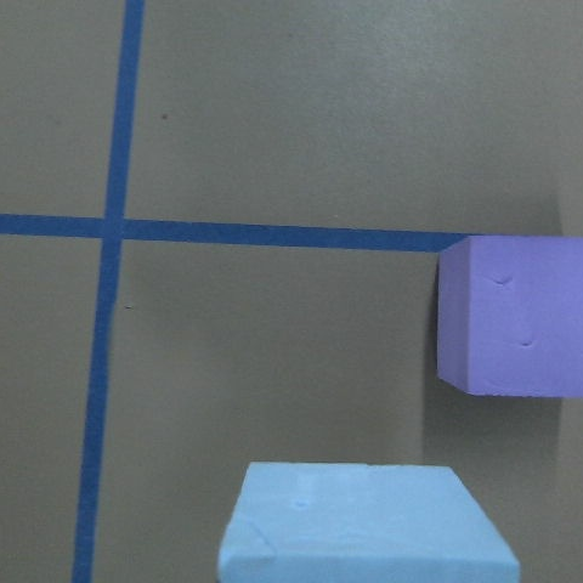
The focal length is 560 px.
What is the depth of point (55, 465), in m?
0.27
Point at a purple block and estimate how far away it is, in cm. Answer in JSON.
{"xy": [536, 310], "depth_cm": 20.9}
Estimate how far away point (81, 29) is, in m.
0.28
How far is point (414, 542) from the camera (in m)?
0.12
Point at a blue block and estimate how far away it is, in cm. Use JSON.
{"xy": [310, 522], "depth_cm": 12.5}
